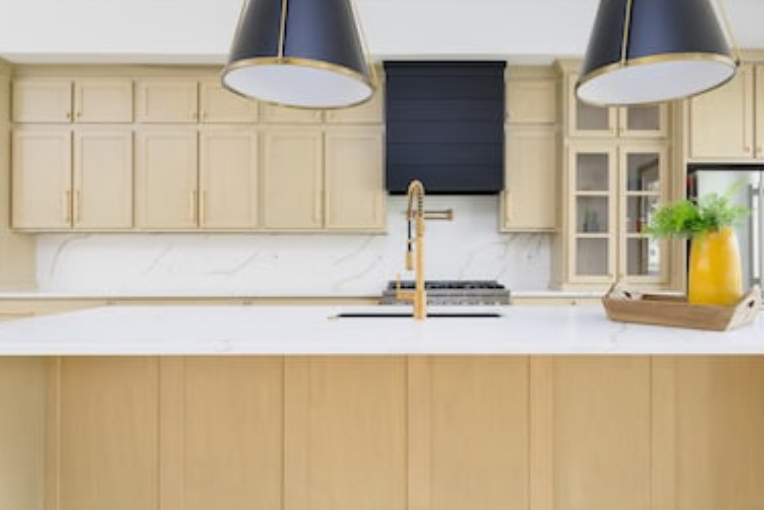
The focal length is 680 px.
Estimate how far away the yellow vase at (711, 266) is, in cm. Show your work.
Edges: (720, 228), (720, 306)
Actual size: about 23.1 cm
Apparent size = 306 - 228 = 78 px
Distance = focal length * actual size / apparent size = 680 * 23.1 / 78 = 201.4 cm
